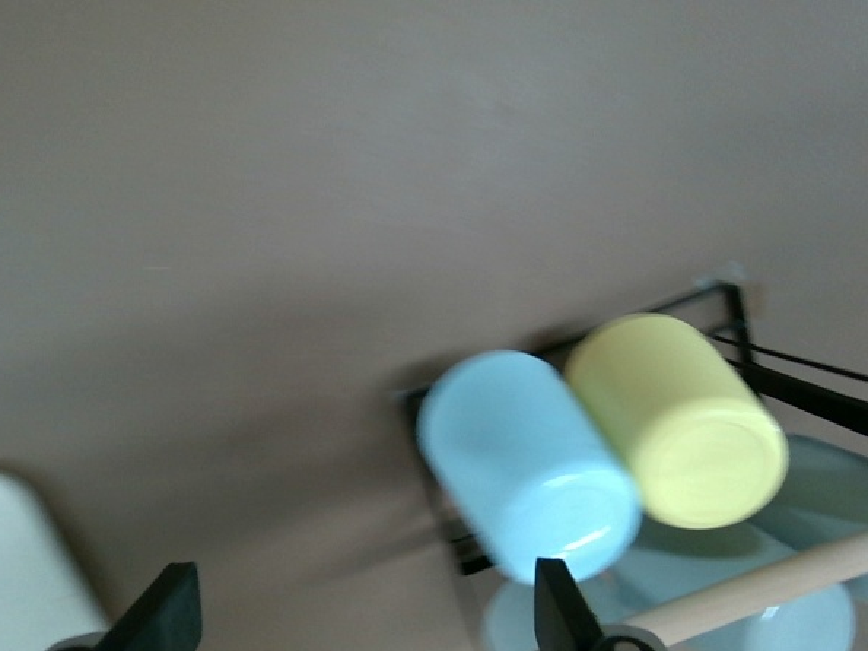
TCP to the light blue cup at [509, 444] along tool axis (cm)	6.5
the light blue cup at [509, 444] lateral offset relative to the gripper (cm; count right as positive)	+5.2
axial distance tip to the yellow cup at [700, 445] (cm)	4.6
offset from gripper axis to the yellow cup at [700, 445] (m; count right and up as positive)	[+0.119, +0.025]
